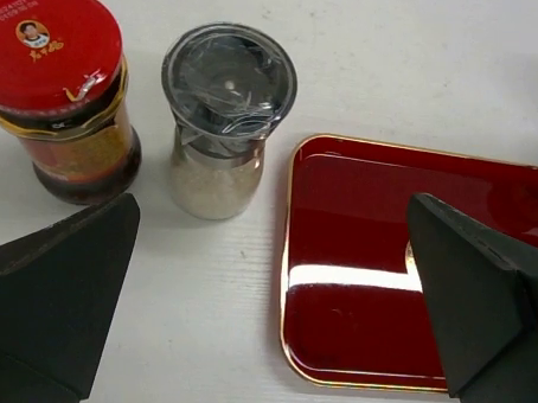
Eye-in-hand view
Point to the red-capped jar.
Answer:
column 45, row 89
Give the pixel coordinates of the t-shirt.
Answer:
I can't see the t-shirt here.
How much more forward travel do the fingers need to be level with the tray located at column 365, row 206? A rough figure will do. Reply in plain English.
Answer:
Around 10 centimetres forward.
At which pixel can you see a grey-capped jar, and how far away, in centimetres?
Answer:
column 225, row 116, 20 centimetres
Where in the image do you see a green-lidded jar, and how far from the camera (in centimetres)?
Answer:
I don't see a green-lidded jar.
